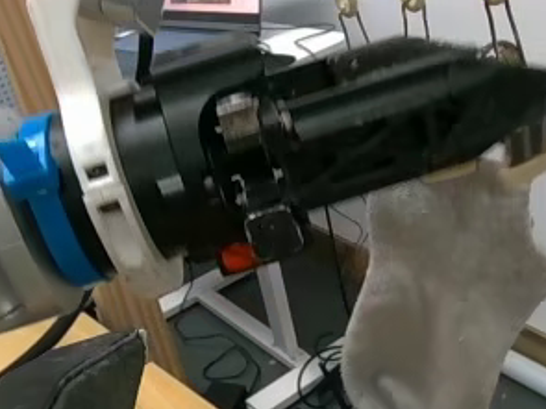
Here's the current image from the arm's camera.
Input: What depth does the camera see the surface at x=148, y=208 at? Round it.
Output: The surface at x=148, y=208 sits about 7 in away.
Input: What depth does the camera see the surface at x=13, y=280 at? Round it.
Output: The surface at x=13, y=280 sits about 8 in away.
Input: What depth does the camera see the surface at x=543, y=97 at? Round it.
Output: The surface at x=543, y=97 sits about 7 in away.
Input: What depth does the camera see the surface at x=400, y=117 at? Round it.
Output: The surface at x=400, y=117 sits about 7 in away.
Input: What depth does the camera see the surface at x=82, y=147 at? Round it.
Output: The surface at x=82, y=147 sits about 7 in away.
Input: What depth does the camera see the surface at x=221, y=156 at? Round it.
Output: The surface at x=221, y=156 sits about 7 in away.
